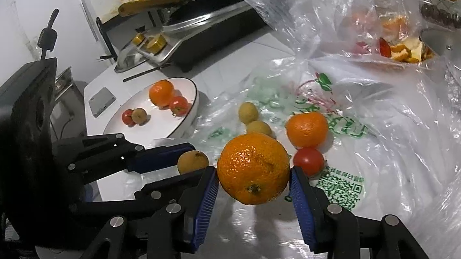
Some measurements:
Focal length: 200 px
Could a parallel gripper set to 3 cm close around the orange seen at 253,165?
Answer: no
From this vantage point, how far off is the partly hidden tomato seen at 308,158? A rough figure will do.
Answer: 16 cm
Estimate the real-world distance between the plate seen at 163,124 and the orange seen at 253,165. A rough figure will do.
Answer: 22 cm
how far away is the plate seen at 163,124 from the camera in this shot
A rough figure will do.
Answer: 27 cm
